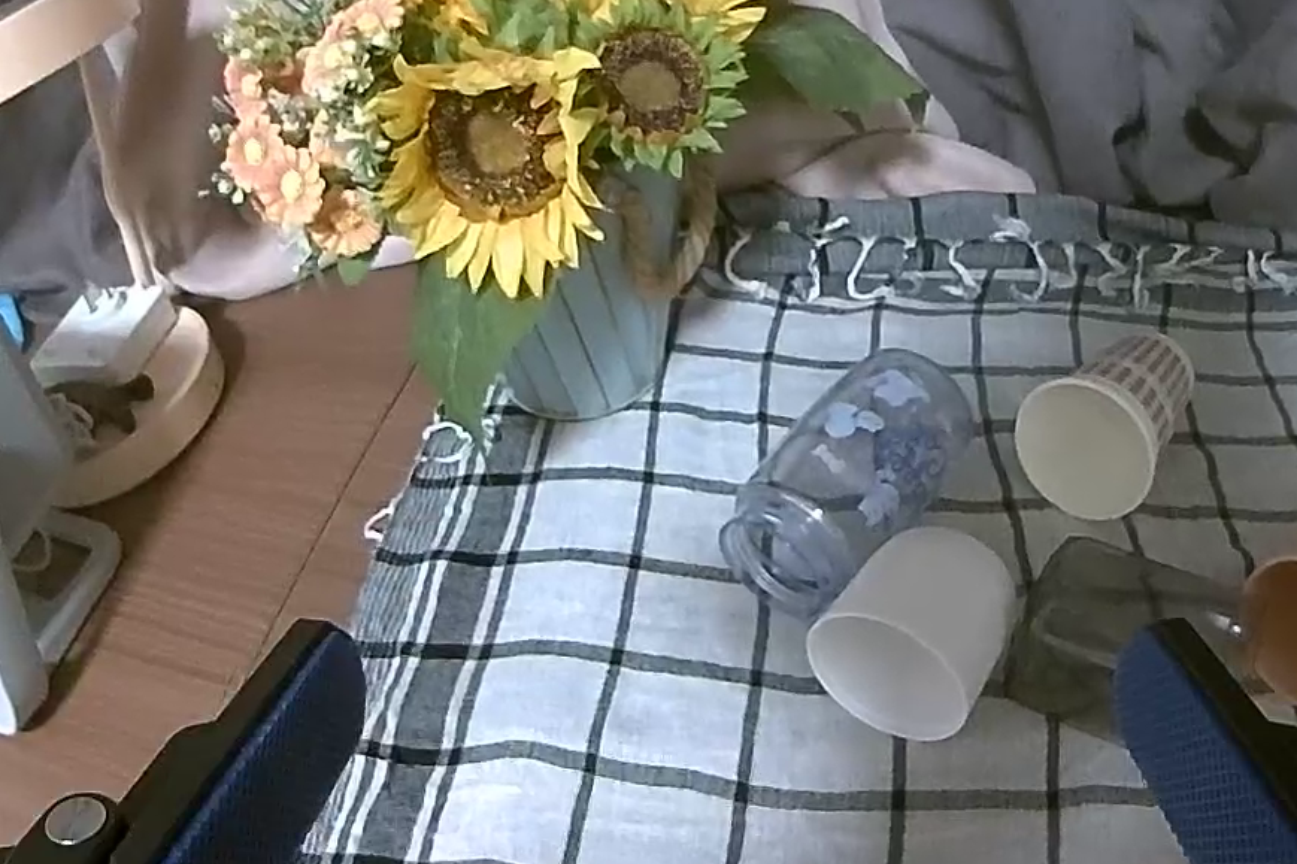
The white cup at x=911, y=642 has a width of 8.4 cm.
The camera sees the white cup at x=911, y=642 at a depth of 30.6 cm.
